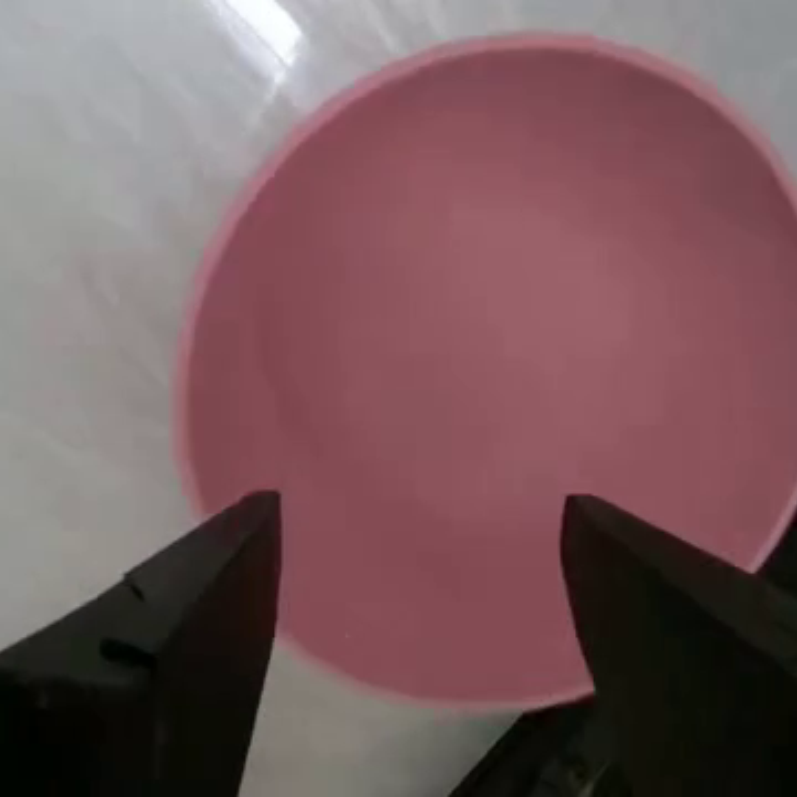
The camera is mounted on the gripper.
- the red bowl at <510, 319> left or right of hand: right
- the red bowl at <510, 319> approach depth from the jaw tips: 11.3 cm
